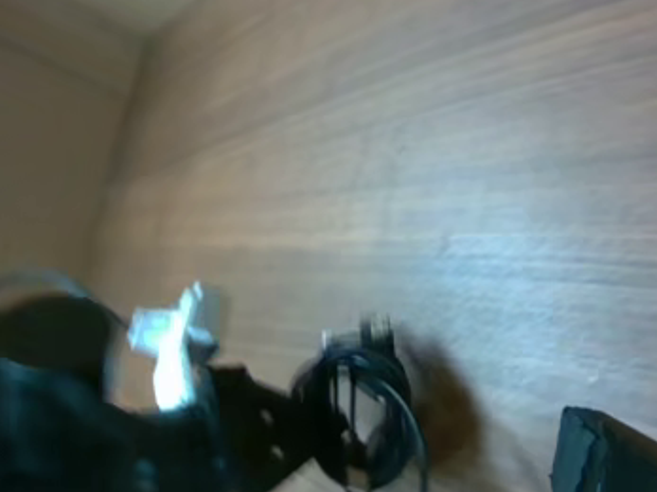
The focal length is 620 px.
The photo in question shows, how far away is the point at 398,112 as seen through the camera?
0.49 meters

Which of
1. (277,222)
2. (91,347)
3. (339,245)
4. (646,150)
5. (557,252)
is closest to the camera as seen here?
(91,347)

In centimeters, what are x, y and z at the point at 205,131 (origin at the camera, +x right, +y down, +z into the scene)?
(-15.4, -14.3, 74.9)

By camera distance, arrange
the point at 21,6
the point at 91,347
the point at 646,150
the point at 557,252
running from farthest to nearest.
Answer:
the point at 21,6, the point at 557,252, the point at 646,150, the point at 91,347

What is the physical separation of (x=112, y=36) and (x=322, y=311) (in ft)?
2.41

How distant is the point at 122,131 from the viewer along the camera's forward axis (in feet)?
3.27

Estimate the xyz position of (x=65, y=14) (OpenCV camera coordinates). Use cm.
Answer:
(-42.8, -37.7, 94.3)

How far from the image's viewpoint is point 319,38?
0.60 metres

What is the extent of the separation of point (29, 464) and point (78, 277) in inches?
29.07

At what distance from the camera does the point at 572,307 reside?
34.3cm

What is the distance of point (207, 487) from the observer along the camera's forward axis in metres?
0.32

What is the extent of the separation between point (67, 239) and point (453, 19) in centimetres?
71.5

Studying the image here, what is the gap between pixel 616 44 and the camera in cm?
36.0

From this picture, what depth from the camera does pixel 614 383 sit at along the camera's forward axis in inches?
12.50

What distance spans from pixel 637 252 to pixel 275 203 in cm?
33.7

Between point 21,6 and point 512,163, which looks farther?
point 21,6

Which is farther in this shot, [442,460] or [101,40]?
[101,40]

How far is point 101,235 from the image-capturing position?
0.94m

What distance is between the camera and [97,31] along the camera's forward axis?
0.97 metres

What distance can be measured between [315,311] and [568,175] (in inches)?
8.85

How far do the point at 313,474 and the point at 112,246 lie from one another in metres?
0.56

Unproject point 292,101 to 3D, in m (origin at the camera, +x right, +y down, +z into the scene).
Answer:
(-0.037, -0.146, 0.610)

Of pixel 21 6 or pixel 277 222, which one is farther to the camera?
pixel 21 6
